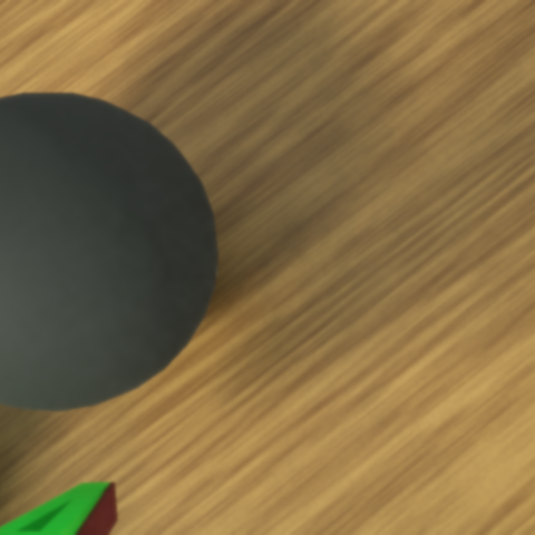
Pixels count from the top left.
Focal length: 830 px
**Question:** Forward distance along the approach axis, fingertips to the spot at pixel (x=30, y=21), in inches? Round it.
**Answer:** approx. 2 inches

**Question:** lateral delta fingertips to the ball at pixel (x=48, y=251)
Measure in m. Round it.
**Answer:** left: 0.04 metres

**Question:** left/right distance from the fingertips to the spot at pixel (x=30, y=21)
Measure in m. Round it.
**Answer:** left: 0.06 metres

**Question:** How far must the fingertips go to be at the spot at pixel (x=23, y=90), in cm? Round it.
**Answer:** approx. 10 centimetres

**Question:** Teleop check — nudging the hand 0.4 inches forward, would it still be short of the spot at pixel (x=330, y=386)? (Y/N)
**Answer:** Y

